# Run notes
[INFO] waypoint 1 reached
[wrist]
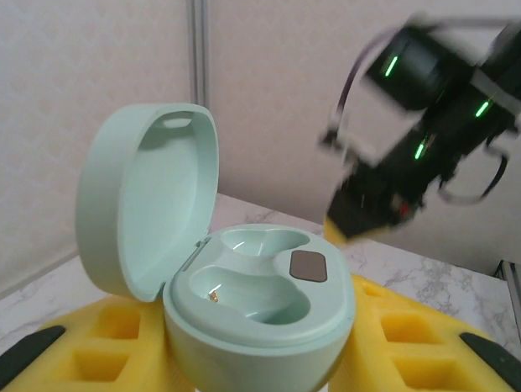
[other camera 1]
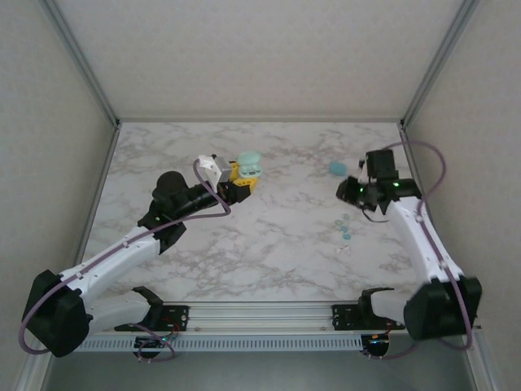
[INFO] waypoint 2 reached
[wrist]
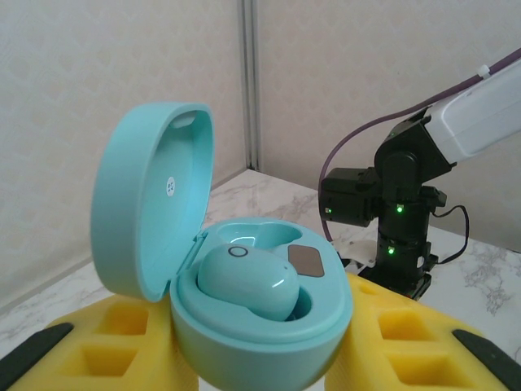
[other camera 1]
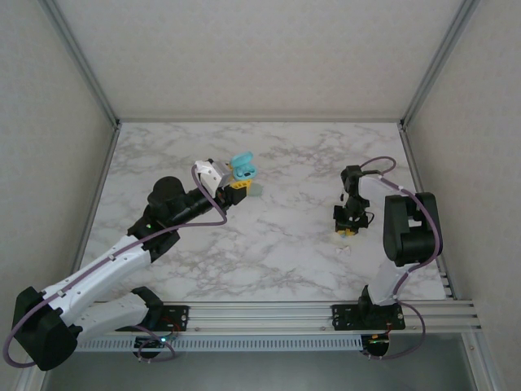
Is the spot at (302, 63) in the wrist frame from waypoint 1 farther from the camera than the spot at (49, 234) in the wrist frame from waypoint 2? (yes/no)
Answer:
yes
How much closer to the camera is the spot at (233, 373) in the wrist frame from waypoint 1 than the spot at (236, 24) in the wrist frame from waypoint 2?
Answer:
27.5 inches
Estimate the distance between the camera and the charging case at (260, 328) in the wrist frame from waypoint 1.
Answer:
2.4 inches
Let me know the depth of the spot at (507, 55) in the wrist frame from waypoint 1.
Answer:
9.9 inches
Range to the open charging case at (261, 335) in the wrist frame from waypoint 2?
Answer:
2.4 inches
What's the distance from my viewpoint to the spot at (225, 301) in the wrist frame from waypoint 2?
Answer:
2.8 inches
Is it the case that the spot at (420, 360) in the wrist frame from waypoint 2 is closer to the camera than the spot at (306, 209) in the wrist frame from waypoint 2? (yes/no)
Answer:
yes
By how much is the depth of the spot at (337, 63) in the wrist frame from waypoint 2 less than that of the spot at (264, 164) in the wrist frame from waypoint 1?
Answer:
5.2 inches
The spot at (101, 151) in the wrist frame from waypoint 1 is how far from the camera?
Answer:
2.5 inches
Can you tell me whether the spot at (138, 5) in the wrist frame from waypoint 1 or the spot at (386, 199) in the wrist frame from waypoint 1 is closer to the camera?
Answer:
the spot at (386, 199) in the wrist frame from waypoint 1
